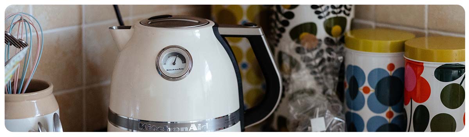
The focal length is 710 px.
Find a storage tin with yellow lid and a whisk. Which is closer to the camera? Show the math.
Storage tin with yellow lid: pixel (375, 80), depth ≈ 106.9 cm
Whisk: pixel (20, 44), depth ≈ 90.3 cm
Compare the depths: 90.3 < 106.9
Closer: whisk
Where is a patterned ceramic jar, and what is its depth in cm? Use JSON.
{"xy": [308, 51], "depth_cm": 116.6}
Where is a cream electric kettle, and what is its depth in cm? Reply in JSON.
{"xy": [185, 77], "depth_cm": 93.4}
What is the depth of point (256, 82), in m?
1.238
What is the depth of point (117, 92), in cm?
96.7
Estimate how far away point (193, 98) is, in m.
0.940
